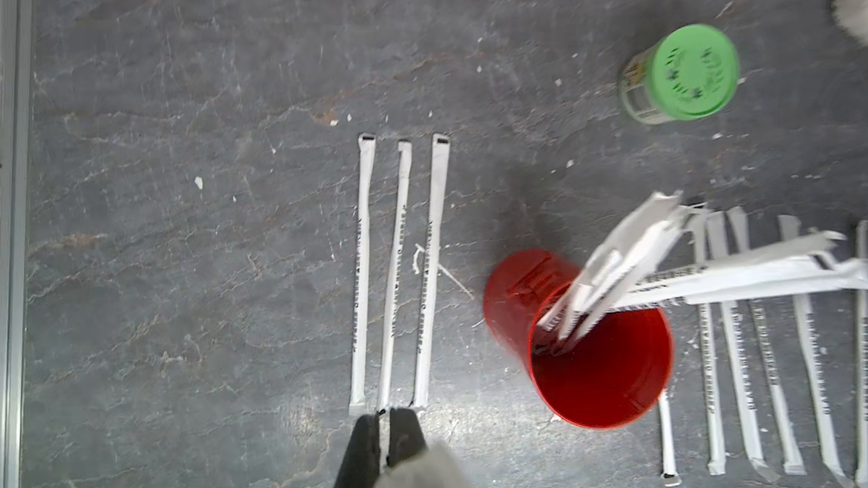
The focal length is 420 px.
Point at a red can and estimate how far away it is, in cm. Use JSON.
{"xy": [602, 384], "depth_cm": 29.4}
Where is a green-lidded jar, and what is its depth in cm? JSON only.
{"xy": [676, 84], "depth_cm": 32.6}
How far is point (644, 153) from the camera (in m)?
0.377
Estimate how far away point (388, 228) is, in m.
0.373
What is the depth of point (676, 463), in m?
0.381
